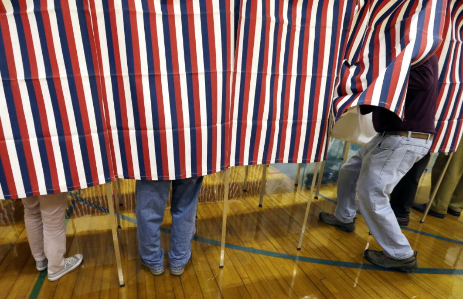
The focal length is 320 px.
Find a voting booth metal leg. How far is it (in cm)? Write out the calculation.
Location: (114, 232)
Edges: (108, 182), (122, 286)
Span in the image = sqrt((122 - 108)^2 + (286 - 182)^2) = 105 px
Real span: about 50.4 cm
Depth = focal length * real span / span in the image = 320 * 50.4 / 105 = 153.6 cm
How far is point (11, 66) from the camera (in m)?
1.244
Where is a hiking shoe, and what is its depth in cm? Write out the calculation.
Location: (391, 261)
Edges: (364, 255), (417, 266)
Span in the image = sqrt((417 - 364)^2 + (266 - 255)^2) = 54 px
Real span: about 31.5 cm
Depth = focal length * real span / span in the image = 320 * 31.5 / 54 = 186.7 cm
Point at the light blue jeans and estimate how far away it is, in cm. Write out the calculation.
Location: (377, 187)
Edges: (386, 135), (386, 254)
Span in the image = 254 - 135 = 119 px
Real span: about 66.7 cm
Depth = focal length * real span / span in the image = 320 * 66.7 / 119 = 179.4 cm
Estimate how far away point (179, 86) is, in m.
1.413
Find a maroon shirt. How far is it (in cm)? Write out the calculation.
Location: (413, 103)
Edges: (381, 131), (438, 69)
Span in the image = sqrt((438 - 381)^2 + (131 - 69)^2) = 84 px
Real span: about 44.0 cm
Depth = focal length * real span / span in the image = 320 * 44.0 / 84 = 167.6 cm
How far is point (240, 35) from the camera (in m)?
1.492
